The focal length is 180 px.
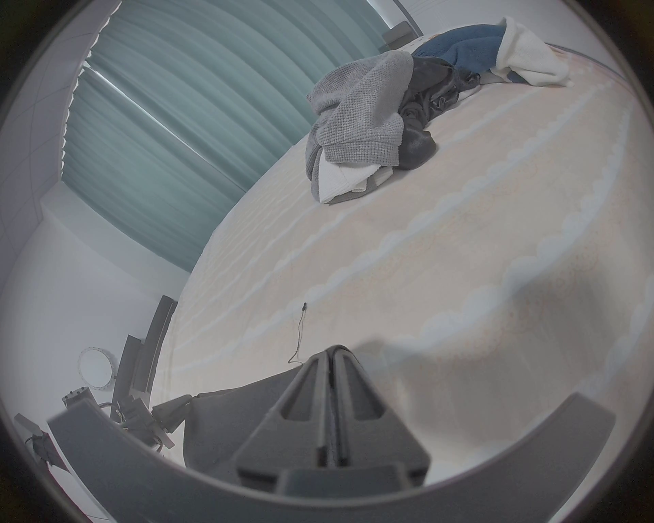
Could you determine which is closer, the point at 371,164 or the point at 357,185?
the point at 371,164

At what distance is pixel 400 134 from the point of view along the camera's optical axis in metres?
0.14

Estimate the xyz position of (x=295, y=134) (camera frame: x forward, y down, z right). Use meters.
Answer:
(1.144, -0.956, -0.234)

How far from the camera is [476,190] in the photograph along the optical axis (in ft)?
0.35

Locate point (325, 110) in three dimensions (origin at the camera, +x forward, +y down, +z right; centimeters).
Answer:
(19.2, -20.2, -0.2)

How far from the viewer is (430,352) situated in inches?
3.32

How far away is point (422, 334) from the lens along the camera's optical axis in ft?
0.30

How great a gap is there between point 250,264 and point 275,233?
0.252 feet

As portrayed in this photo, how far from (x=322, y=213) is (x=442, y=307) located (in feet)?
0.62

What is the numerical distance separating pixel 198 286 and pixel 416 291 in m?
0.76

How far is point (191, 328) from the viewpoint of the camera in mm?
419

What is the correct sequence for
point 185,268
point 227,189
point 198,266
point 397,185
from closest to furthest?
point 397,185 < point 198,266 < point 227,189 < point 185,268

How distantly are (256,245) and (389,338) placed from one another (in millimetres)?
323

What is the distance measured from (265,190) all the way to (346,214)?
0.56 meters

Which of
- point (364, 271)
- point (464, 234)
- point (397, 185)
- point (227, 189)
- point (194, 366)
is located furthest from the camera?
point (227, 189)

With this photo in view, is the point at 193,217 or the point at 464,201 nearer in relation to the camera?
the point at 464,201

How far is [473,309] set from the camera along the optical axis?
0.262ft

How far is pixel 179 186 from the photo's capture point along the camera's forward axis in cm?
128.0

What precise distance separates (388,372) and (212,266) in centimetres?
67.2

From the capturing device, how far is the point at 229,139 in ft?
3.59

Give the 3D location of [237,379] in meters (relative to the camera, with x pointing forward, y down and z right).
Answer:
(0.178, 0.144, -0.110)

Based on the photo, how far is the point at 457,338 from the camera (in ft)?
0.26

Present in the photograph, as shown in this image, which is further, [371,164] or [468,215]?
[371,164]
